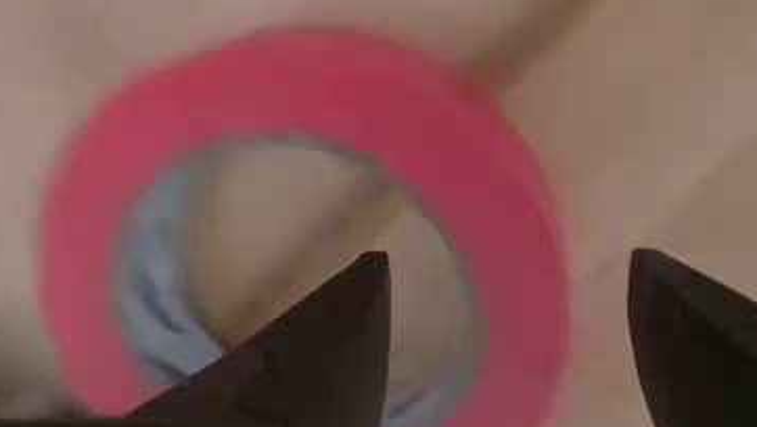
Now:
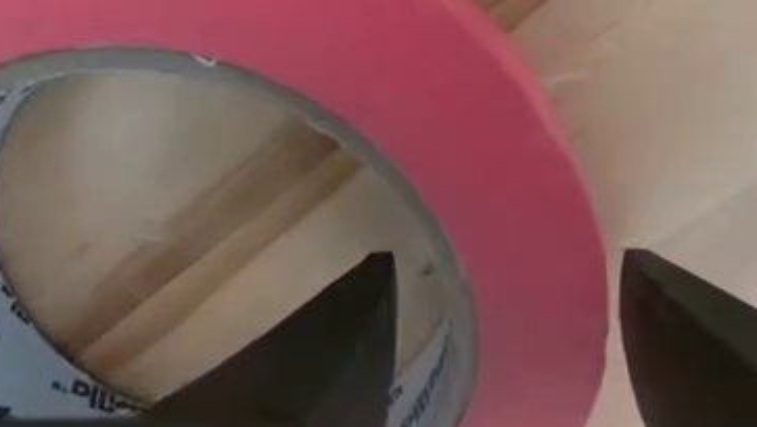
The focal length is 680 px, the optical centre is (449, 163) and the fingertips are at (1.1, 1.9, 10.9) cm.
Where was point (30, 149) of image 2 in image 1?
[202, 206]
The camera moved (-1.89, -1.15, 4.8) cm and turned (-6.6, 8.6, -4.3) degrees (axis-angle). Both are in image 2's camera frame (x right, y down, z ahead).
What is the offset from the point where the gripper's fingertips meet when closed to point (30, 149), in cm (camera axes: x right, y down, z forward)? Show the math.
Match in image 1: (202, 206)
Lens distortion: small
Without the rotation = (202, 206) rotated by (6.6, -8.6, 4.3) degrees = (79, 104)
Parallax in x = 79 - 30 = 49 px
Pixels from centre = 79 - 449 = -370 px
Depth = (focal length * move right - pixels from centre * move ahead) / parallax = (680 * (-1.89) - (-370) * 4.8) / 49 = (-1285.2 - (-1776)) / 49 = 490.8 / 49 = 10.0 cm
Right of the camera = (x - centre x) * depth / focal length = (30 - 449) * 10.0 / 680 = -6.2 cm
Down from the camera = (y - centre y) * depth / focal length = (149 - 163) * 10.0 / 680 = -0.2 cm
From the fingertips = (right, down, depth) - fingertips = (-6.2, -0.2, 10.0) - (1.1, 1.9, 10.9) = (-7.3, -2.1, -0.9) cm
Between the fingers? no
